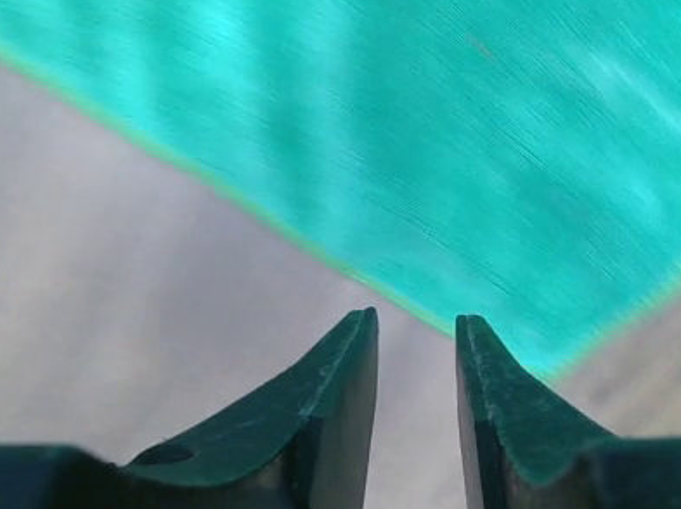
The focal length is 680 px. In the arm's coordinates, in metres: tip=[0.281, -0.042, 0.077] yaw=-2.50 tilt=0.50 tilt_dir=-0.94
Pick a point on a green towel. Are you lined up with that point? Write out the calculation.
Green towel: at (496, 59)
Going straight down, the gripper lands at: (422, 226)
Offset right in the image ~ 0.022 m
Offset up in the image ~ 0.050 m
Image right, in the arm's axes = (cos(yaw), sin(yaw)) = (cos(-2.50), sin(-2.50)) = (-0.801, -0.598)
Image up, in the arm's axes = (-sin(yaw), cos(yaw)) = (0.598, -0.801)
Move = offset right * image right + offset up * image up = 0.022 * (-0.801, -0.598) + 0.050 * (0.598, -0.801) = (0.012, -0.053) m
New position = tip + move = (0.281, -0.042) + (0.012, -0.053) = (0.293, -0.095) m
Distance to move = sqrt(0.012**2 + (-0.053)**2) = 0.054 m
Lined up (within 0.02 m)? 0.054 >= 0.02, so no
